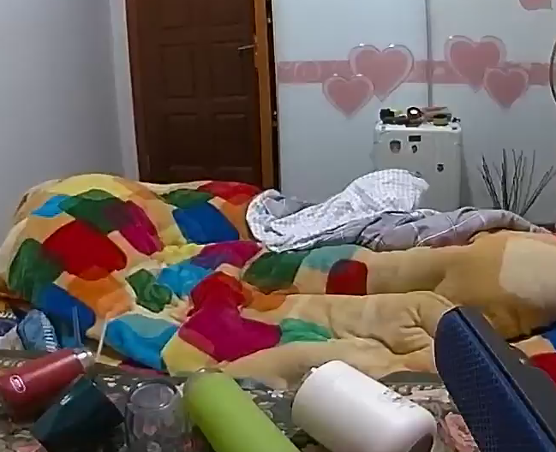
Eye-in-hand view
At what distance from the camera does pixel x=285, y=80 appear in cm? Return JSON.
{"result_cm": 236}
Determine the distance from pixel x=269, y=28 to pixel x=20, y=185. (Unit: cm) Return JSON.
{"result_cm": 134}
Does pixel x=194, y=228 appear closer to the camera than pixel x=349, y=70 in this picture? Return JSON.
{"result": true}
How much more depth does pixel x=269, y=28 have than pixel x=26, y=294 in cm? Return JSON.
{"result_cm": 130}
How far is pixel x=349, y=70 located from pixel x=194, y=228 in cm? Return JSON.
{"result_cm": 134}
